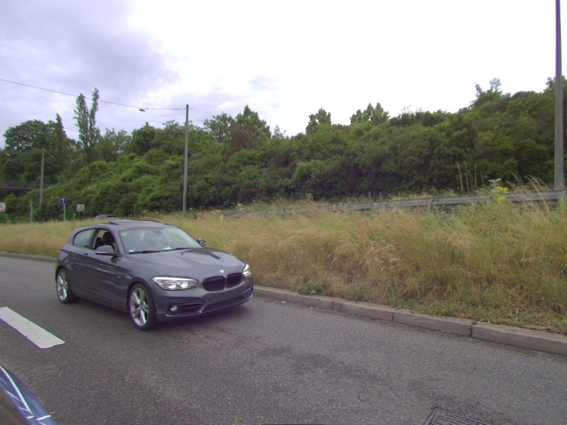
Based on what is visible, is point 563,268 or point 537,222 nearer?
point 563,268

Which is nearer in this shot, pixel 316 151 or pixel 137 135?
pixel 316 151

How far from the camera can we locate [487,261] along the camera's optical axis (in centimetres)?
505

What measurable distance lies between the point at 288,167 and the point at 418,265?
2627 cm

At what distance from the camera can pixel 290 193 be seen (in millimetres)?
30482

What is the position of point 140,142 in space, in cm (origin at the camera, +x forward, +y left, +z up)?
(6977, 2772, 1321)

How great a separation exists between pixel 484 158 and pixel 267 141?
2798 centimetres

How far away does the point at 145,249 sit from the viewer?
583 centimetres

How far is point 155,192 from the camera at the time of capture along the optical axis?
40409 mm

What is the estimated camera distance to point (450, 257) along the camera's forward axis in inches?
214

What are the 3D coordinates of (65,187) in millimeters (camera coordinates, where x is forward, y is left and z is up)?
(59937, 36133, 4056)

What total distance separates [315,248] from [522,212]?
12.7ft

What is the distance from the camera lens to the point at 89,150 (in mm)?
66636

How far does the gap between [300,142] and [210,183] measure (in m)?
9.67

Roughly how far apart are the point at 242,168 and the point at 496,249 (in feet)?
103

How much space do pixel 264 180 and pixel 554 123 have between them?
67.5 ft

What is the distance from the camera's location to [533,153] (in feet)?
60.7

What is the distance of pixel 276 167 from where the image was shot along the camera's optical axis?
33932 mm

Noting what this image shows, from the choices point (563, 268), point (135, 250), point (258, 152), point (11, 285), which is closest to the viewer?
point (563, 268)

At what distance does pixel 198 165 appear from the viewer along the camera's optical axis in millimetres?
43628

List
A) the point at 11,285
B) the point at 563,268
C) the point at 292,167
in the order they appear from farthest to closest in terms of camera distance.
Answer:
the point at 292,167 > the point at 11,285 > the point at 563,268

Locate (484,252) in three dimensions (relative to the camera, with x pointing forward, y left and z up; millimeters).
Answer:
(5257, -3044, -590)
